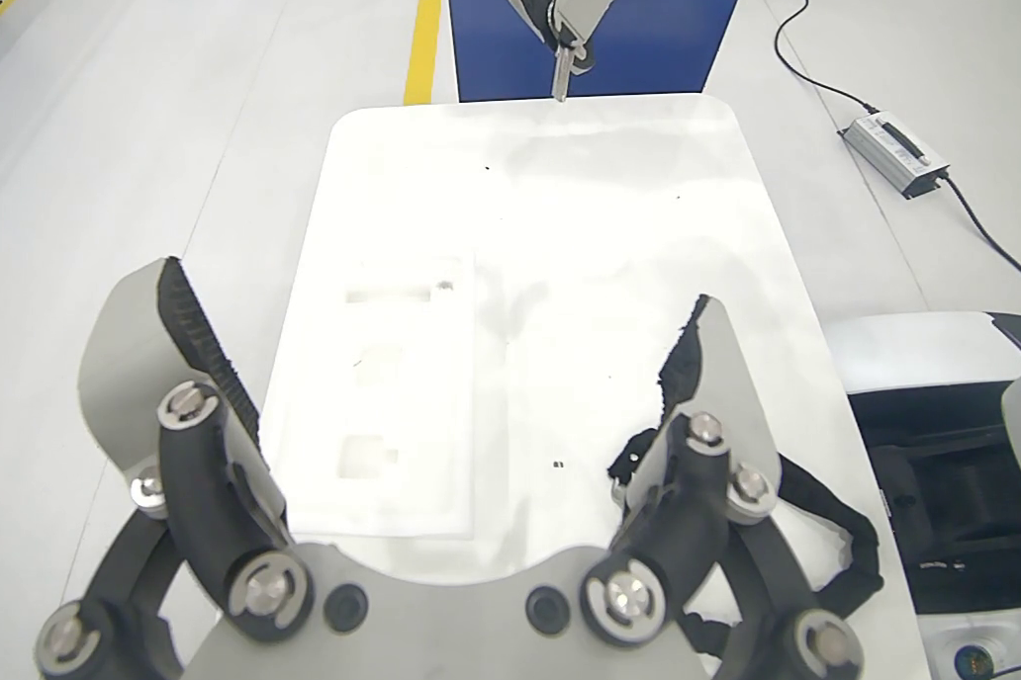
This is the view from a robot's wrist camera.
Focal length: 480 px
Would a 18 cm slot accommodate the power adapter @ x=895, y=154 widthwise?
Yep
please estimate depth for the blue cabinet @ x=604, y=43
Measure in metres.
Roughly 0.704 m
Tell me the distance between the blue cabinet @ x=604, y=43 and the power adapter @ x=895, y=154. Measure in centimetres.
Roughly 116.8 cm
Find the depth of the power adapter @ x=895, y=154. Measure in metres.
Roughly 1.266 m
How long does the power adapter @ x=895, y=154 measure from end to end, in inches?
Roughly 11.3 in
